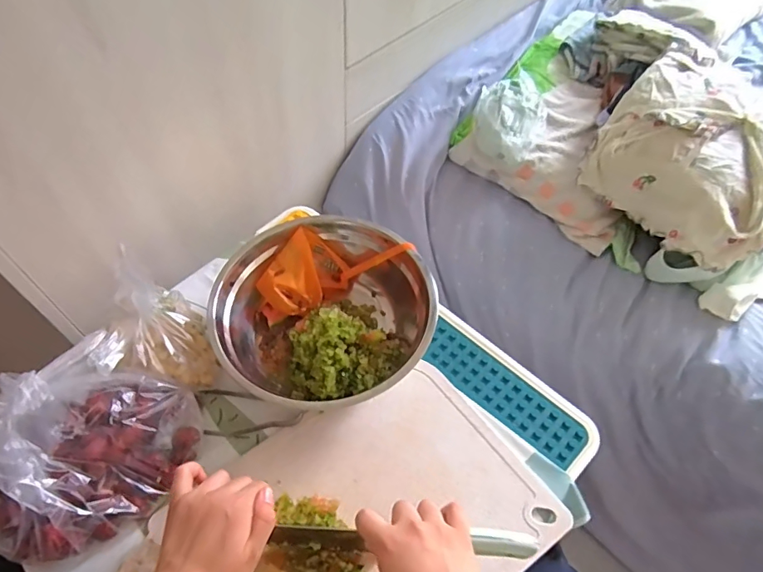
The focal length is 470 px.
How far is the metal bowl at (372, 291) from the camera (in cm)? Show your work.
Endpoints: (206, 312), (437, 312)
Actual size ≈ 26.9 cm
Size in pixels = 437 - 206 = 231 px
Distance = focal length * actual size / size in pixels = 470 * 26.9 / 231 = 54.7 cm
